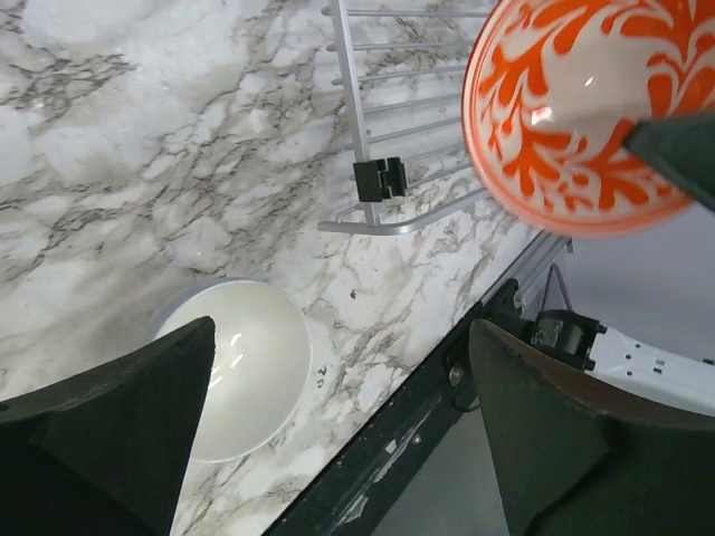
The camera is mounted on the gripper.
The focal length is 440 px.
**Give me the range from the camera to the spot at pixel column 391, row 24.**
about 16.4 in

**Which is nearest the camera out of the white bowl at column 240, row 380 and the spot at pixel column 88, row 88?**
the spot at pixel column 88, row 88

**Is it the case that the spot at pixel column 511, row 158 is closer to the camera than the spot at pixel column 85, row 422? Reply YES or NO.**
NO

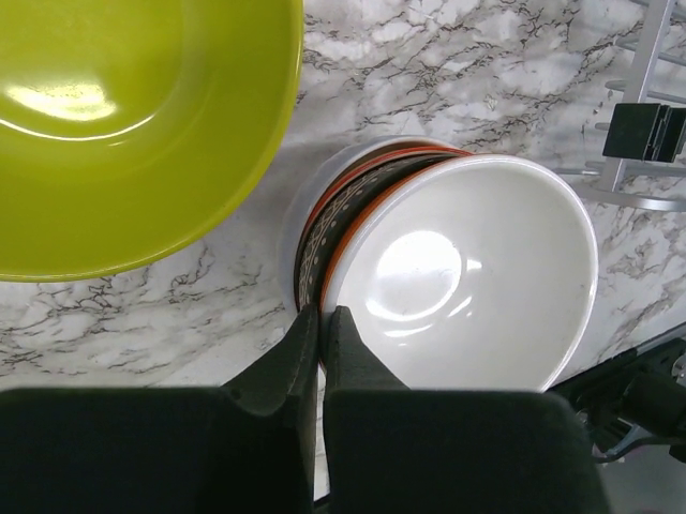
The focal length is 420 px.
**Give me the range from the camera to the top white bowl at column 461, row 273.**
about 7.8 in

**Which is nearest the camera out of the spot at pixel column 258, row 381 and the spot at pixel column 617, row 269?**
the spot at pixel column 258, row 381

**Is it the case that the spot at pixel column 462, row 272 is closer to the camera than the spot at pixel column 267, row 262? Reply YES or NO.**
YES

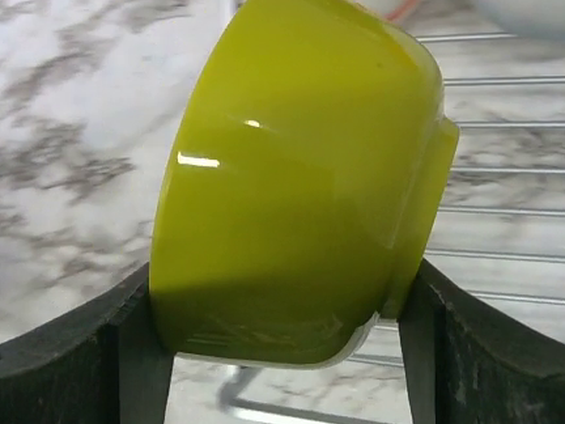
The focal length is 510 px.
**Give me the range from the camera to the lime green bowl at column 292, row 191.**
about 3.9 in

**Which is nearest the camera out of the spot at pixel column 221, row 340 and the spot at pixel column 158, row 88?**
the spot at pixel column 221, row 340

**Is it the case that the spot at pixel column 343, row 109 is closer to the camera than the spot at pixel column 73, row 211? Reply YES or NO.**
YES

